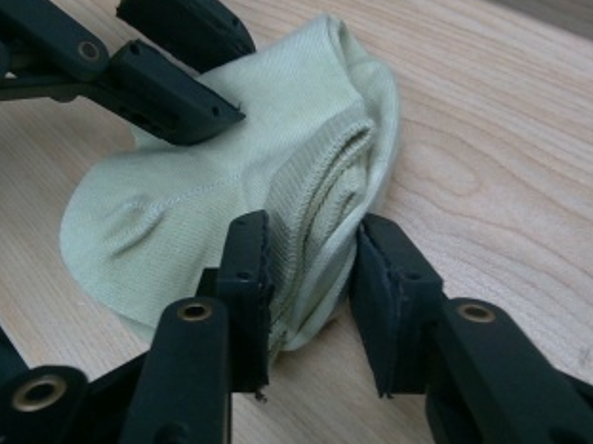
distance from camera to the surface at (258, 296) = 7.1 cm
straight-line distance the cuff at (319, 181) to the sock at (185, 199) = 3.7 cm
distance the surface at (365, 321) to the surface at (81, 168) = 12.3 cm
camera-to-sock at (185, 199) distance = 10.6 cm
